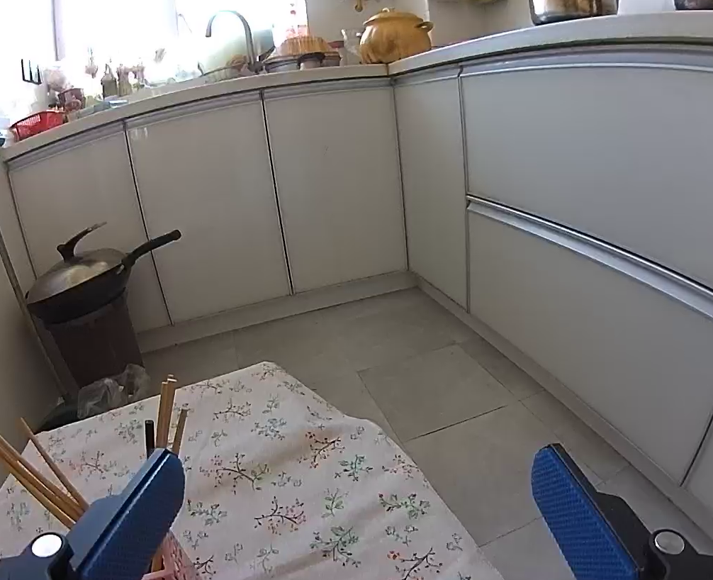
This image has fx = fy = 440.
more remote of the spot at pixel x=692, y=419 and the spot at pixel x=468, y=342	the spot at pixel x=468, y=342
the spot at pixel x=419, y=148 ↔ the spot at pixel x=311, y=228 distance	41.3 centimeters
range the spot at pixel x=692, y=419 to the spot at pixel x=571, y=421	35.3 centimeters
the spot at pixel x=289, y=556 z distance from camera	35.6 centimeters
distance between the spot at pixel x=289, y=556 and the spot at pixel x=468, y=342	92.6 centimeters
